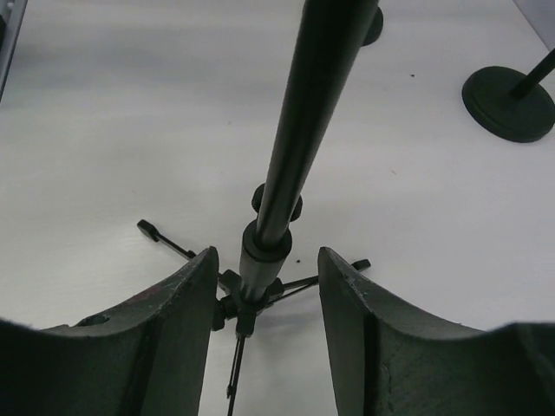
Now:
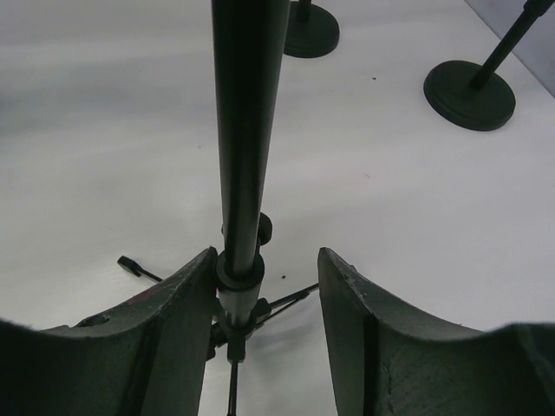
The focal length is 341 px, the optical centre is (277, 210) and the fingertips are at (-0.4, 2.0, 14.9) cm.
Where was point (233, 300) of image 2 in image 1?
[254, 271]
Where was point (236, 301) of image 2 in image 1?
[257, 272]
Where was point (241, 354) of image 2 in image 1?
[249, 329]
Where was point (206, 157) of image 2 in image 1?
[236, 135]
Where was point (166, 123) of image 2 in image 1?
[199, 96]
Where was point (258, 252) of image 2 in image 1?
[288, 227]
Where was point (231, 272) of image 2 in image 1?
[260, 243]
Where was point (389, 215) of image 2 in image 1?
[412, 214]
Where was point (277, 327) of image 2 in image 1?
[286, 309]
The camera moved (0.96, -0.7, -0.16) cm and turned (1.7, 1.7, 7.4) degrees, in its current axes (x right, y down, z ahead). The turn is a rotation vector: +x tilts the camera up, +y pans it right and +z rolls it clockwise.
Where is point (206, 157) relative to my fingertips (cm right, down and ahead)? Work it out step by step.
In image 1: (236, 135)
Lens distortion: small, but the shift is too small to rely on once the turn is undone
Estimated depth ≈ 34.7 cm
Right of the camera = (x - centre x) * depth / focal length = (206 - 277) * 34.7 / 341 = -7.2 cm
Down from the camera = (y - centre y) * depth / focal length = (157 - 210) * 34.7 / 341 = -5.4 cm
Offset = (right, down, depth) - fingertips = (-7.2, -5.4, 34.7) - (-0.4, 2.0, 14.9) = (-6.8, -7.4, 19.8) cm
Would the fingertips close on that exact spot? no
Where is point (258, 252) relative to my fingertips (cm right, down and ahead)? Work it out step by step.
In image 1: (288, 227)
Lens distortion: small
Without the rotation = (288, 227) rotated by (-1.7, -1.7, -7.4) degrees = (281, 236)
Disparity in x = 281 - 258 = 23 px
Pixels from centre = 281 - 277 = 4 px
Depth = (focal length * move right - pixels from centre * move ahead) / disparity = (341 * 0.96 - 4 * (-0.16)) / 23 = (327.36 - (-0.64)) / 23 = 328 / 23 = 14.3 cm
Right of the camera = (x - centre x) * depth / focal length = (258 - 277) * 14.3 / 341 = -0.8 cm
Down from the camera = (y - centre y) * depth / focal length = (252 - 210) * 14.3 / 341 = 1.8 cm
Offset = (right, down, depth) - fingertips = (-0.8, 1.8, 14.3) - (-0.4, 2.0, 14.9) = (-0.4, -0.2, -0.6) cm
Would the fingertips close on that exact spot? yes
